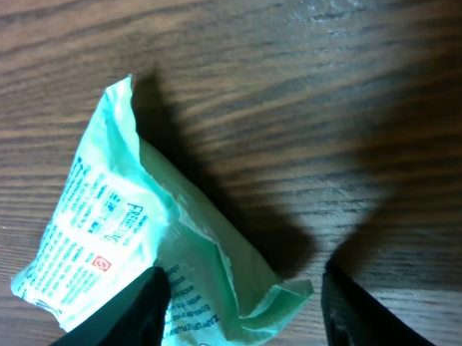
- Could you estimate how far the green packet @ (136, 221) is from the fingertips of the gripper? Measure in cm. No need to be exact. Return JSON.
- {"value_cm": 4}
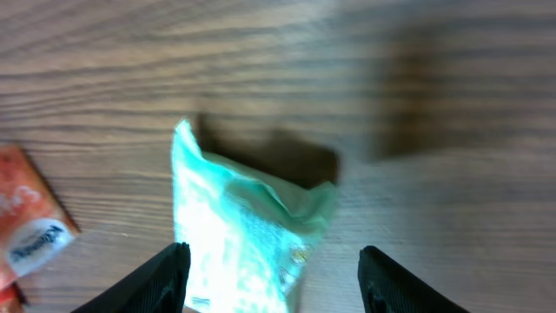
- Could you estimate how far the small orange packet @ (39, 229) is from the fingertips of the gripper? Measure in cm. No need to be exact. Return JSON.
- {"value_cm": 18}
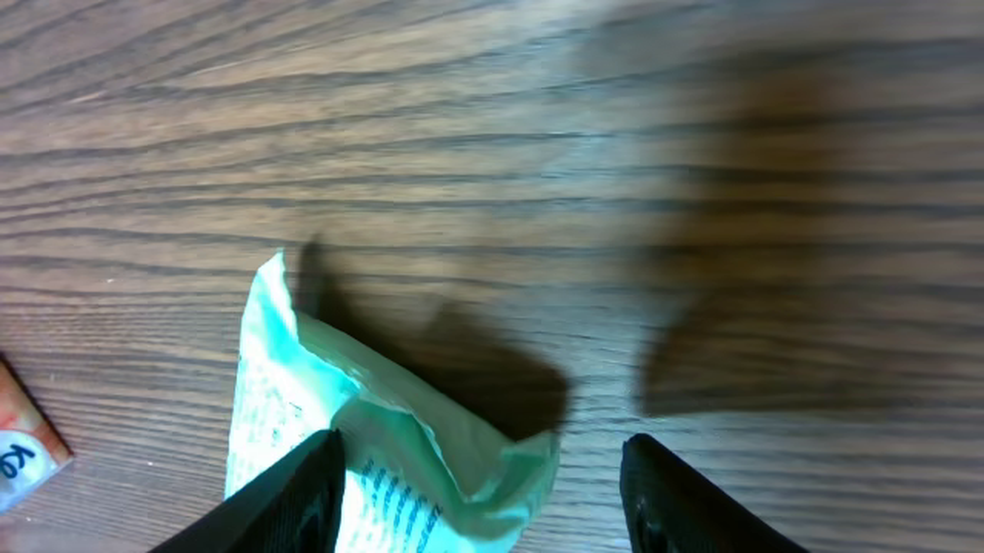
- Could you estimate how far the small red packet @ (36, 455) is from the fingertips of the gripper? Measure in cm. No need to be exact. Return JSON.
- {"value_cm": 19}
